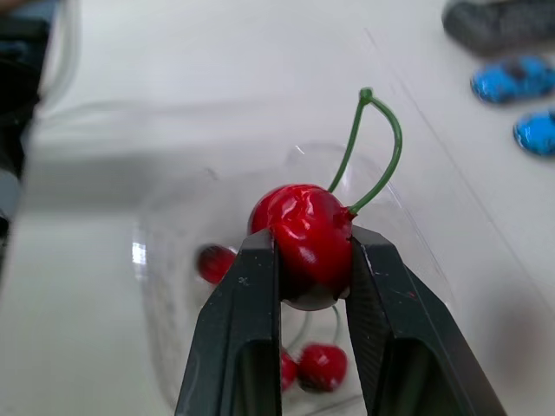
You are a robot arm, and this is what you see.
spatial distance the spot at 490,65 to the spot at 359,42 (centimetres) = 15.9
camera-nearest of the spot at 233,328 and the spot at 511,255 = spot at 233,328
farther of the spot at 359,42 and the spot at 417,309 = spot at 359,42
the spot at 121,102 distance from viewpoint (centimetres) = 36.3
